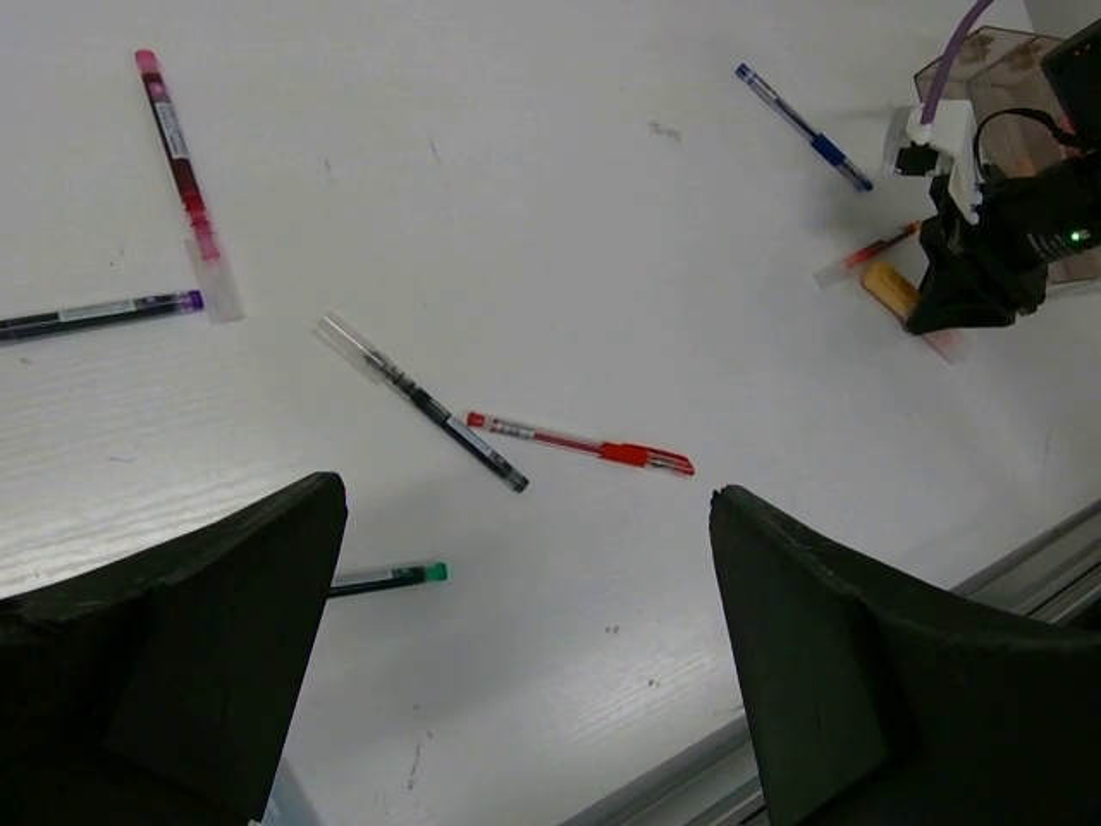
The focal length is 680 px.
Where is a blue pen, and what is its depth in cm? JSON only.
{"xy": [766, 93], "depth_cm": 52.2}
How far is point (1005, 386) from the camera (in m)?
0.593
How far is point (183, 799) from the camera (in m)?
0.089
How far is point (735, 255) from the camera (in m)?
0.482
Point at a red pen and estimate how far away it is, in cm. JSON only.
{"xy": [625, 455], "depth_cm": 40.9}
